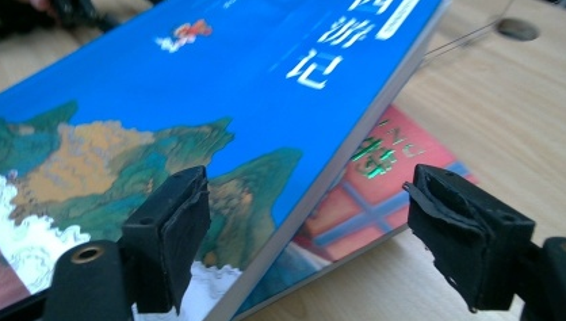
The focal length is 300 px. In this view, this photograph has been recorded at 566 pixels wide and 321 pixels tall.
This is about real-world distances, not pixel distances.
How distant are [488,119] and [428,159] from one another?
0.16 metres

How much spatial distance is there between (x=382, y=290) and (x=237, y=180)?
0.14m

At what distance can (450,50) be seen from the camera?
327 mm

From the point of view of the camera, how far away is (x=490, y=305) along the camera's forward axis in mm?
69

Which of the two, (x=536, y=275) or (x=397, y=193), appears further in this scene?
(x=397, y=193)

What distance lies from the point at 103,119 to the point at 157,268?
0.11 m

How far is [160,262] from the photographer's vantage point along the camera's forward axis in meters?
0.06

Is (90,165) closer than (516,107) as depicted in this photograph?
Yes

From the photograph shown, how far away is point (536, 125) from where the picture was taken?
0.862ft

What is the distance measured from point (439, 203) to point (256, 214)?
0.182ft

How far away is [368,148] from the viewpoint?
0.541 ft

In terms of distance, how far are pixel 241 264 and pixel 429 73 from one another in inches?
11.82

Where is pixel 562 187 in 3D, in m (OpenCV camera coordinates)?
(0.218, 0.021, 0.227)

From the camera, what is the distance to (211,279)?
0.282ft

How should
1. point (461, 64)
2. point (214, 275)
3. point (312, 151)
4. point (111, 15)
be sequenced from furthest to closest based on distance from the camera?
point (111, 15) > point (461, 64) > point (312, 151) > point (214, 275)

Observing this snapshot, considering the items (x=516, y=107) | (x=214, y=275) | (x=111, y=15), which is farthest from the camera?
(x=111, y=15)

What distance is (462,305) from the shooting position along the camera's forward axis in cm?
18.4

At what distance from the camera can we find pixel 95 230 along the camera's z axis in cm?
9.6

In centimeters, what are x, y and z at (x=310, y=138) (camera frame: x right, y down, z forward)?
(1.1, -0.9, 12.0)

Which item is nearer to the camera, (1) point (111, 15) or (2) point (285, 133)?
(2) point (285, 133)

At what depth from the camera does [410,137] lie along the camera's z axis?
167 millimetres

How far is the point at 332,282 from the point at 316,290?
0.040 ft

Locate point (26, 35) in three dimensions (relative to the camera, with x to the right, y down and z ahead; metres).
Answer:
(-0.322, -0.156, 0.369)
